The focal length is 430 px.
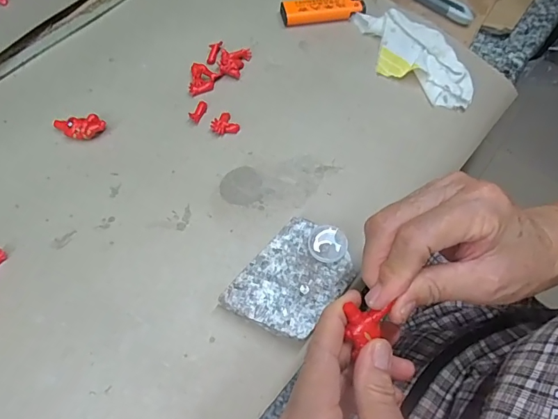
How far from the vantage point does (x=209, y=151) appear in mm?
351

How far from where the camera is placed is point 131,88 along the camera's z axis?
377 millimetres

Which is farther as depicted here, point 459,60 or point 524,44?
point 524,44

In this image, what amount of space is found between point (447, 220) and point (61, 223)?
0.864 feet

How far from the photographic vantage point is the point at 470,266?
0.228m

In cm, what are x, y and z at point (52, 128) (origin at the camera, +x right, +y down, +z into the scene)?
(-18.5, -6.6, 35.1)

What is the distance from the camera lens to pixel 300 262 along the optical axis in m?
0.296

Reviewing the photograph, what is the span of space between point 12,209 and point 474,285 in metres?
0.316

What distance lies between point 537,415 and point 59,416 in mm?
263

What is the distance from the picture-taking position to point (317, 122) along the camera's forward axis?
0.370 metres

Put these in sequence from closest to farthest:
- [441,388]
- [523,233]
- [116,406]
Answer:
[523,233]
[116,406]
[441,388]

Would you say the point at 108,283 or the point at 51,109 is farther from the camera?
the point at 51,109

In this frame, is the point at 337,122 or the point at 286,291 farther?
the point at 337,122

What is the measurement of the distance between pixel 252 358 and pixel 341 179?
153 mm

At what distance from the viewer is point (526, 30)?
0.449 metres

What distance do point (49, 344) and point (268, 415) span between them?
0.147 meters

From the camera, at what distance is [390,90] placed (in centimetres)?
38.7

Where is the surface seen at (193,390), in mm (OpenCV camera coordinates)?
(-53, 113, 268)

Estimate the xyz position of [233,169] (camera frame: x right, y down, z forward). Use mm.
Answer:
(-36, -32, 344)

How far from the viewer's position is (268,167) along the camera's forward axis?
0.349 metres

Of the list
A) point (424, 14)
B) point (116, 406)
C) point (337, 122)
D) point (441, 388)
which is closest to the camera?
point (116, 406)

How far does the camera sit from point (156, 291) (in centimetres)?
29.8
